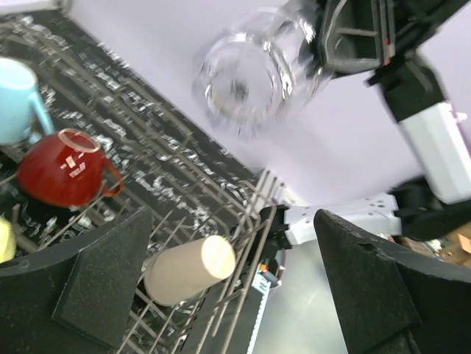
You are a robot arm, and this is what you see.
Q: Is the tool tip left of the cup at (61, 171)?
A: Nope.
Q: gripper to the light blue mug: go left or go right?
A: Left.
